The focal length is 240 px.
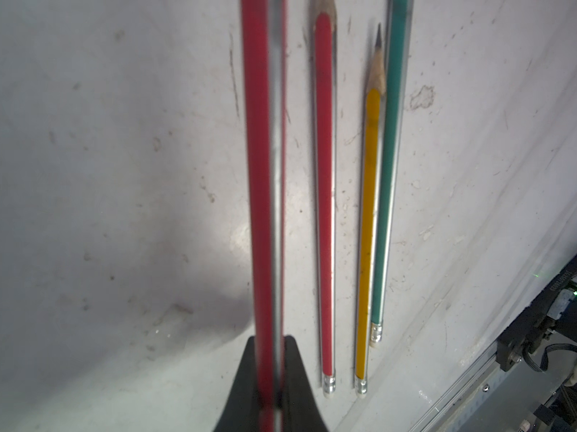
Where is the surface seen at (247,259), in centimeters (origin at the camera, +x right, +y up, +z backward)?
(-1.6, -1.5, -9.2)

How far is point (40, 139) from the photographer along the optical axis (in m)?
0.053

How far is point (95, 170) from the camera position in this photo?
60 mm

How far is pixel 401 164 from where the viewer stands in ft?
0.378

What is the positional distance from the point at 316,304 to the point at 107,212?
0.094 m

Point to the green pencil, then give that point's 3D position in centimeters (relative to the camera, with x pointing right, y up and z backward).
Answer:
[387,168], at (4.1, 1.9, -10.5)

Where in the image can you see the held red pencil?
[258,187]

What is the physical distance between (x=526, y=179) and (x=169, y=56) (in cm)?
23.0

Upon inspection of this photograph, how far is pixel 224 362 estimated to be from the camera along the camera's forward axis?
0.342 ft

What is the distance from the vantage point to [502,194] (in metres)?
0.171

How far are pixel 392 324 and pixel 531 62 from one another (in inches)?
6.16

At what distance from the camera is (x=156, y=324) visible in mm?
83

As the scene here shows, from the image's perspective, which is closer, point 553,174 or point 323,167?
point 323,167

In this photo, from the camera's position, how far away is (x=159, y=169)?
0.068m

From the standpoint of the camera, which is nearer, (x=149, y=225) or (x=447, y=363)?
(x=149, y=225)

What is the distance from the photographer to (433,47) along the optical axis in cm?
10.1

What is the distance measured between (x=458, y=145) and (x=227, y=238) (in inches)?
4.92

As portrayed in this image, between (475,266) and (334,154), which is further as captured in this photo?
(475,266)

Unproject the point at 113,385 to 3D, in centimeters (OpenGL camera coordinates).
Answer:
(-6.2, -5.6, -8.3)
